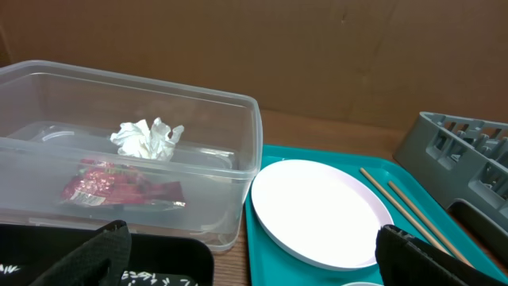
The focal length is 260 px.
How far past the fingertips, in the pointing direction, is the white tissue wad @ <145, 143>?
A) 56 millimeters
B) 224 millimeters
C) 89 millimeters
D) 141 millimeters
B

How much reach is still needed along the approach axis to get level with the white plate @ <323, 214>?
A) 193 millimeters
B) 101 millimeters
A

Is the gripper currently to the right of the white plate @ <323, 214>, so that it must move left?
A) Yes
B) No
B

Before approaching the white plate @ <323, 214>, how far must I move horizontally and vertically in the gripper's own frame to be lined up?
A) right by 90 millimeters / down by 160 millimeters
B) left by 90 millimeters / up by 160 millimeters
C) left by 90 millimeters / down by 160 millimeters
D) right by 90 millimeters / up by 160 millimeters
A

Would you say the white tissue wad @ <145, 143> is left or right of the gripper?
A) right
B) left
B

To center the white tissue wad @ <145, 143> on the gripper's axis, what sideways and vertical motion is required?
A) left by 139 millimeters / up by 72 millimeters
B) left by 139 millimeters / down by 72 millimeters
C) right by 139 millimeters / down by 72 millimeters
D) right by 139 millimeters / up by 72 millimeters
B

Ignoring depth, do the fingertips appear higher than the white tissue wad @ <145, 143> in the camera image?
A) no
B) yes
A

